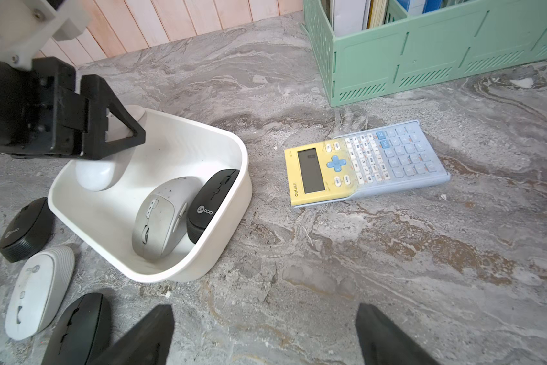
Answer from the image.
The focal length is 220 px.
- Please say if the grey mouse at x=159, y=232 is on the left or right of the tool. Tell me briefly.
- Left, no doubt.
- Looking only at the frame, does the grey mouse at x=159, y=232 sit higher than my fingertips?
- Yes.
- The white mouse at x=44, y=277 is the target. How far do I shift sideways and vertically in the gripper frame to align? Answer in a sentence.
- Shift 26.8cm to the left and 11.5cm down.
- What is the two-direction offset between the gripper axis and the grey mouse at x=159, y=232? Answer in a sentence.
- It's 12.3cm to the left and 6.1cm down.
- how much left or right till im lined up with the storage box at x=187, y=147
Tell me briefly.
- 12.0cm to the left, approximately.
